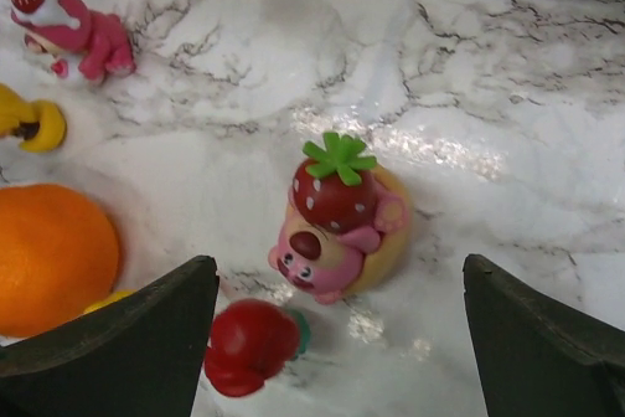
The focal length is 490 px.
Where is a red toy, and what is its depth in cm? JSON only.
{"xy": [251, 345], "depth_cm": 18.3}
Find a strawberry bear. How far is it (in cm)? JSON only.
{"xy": [336, 225], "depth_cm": 17.5}
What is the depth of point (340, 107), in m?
0.23
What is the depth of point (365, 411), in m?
0.21
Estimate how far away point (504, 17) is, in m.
0.20
